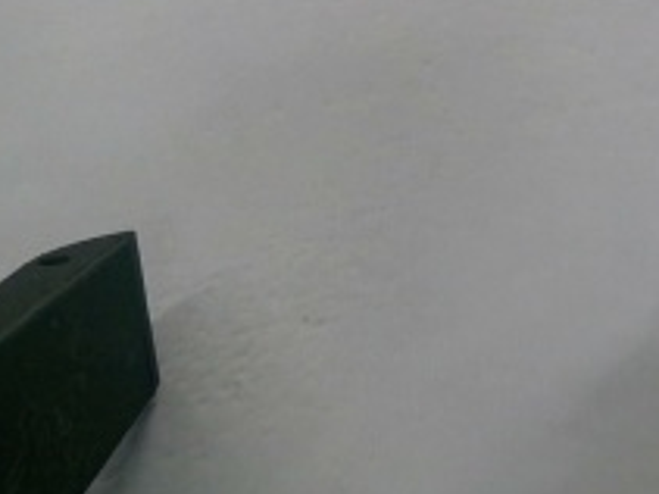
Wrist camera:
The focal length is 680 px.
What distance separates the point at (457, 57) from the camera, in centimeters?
12.2 cm

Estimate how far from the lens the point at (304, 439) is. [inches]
3.7 in

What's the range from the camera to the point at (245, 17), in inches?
5.2 in

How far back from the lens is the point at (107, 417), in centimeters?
8.1 cm

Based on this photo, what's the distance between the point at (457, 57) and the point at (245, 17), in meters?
0.040 m

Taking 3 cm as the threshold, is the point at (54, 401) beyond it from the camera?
Yes

